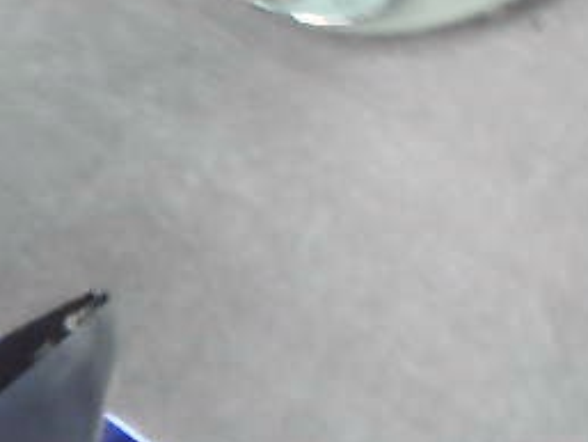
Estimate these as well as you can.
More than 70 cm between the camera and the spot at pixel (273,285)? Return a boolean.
False
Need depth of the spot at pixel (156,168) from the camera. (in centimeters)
Approximately 50.0 cm.
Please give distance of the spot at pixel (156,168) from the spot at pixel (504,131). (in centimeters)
Approximately 16.4 cm.
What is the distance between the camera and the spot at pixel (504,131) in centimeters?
Approximately 46.8 cm.
